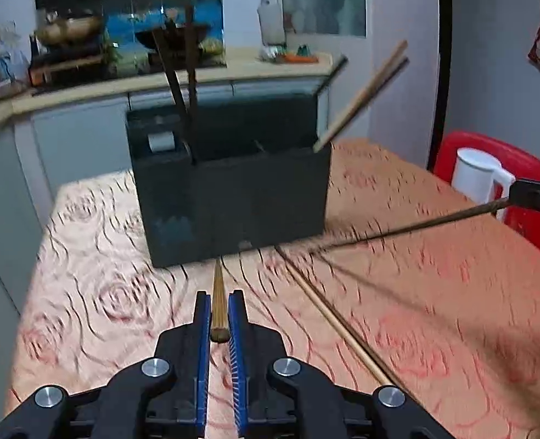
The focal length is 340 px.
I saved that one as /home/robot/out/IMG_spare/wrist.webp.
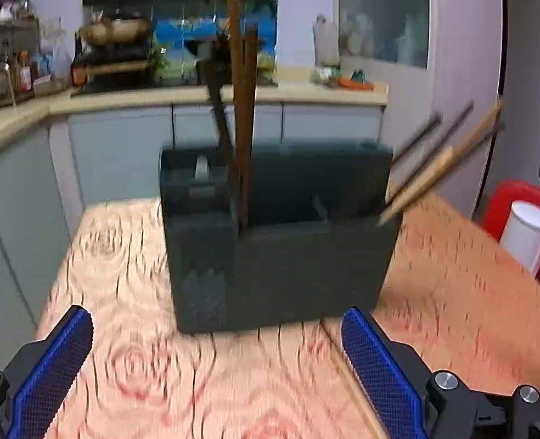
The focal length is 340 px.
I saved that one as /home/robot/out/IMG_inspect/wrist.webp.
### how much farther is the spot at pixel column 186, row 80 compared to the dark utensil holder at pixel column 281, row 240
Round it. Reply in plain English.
The additional distance from the camera to the spot at pixel column 186, row 80, beyond the dark utensil holder at pixel column 281, row 240, is 91 centimetres.

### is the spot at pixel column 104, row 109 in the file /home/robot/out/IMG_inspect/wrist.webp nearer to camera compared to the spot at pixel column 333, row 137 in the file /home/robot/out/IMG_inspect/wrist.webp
Yes

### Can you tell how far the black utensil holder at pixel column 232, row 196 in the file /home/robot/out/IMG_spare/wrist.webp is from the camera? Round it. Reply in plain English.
The range from the camera to the black utensil holder at pixel column 232, row 196 in the file /home/robot/out/IMG_spare/wrist.webp is 34 centimetres.

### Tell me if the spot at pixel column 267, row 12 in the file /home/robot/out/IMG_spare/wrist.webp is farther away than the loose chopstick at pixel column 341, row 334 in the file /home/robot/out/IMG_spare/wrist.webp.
Yes

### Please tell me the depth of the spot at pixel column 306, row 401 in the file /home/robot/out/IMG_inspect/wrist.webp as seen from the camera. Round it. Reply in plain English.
From the lens, the spot at pixel column 306, row 401 in the file /home/robot/out/IMG_inspect/wrist.webp is about 25 centimetres away.

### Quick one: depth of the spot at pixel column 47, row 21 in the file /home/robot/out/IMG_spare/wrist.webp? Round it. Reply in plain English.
Measured from the camera, the spot at pixel column 47, row 21 in the file /home/robot/out/IMG_spare/wrist.webp is 90 centimetres away.

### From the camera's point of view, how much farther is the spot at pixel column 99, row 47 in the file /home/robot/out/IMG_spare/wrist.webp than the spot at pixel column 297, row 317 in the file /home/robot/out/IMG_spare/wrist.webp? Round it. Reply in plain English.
Along the optical axis, the spot at pixel column 99, row 47 in the file /home/robot/out/IMG_spare/wrist.webp is offset behind the spot at pixel column 297, row 317 in the file /home/robot/out/IMG_spare/wrist.webp by 72 centimetres.

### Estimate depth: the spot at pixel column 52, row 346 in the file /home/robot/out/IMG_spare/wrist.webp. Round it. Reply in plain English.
From the lens, the spot at pixel column 52, row 346 in the file /home/robot/out/IMG_spare/wrist.webp is about 25 centimetres away.

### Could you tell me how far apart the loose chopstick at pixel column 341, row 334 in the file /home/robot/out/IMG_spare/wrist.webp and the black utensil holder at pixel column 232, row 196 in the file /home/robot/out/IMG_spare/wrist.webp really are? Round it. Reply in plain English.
Between the loose chopstick at pixel column 341, row 334 in the file /home/robot/out/IMG_spare/wrist.webp and the black utensil holder at pixel column 232, row 196 in the file /home/robot/out/IMG_spare/wrist.webp, the distance is 17 centimetres.

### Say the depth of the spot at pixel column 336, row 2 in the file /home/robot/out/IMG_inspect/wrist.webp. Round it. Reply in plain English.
As far as I can tell, the spot at pixel column 336, row 2 in the file /home/robot/out/IMG_inspect/wrist.webp is 140 centimetres from the camera.

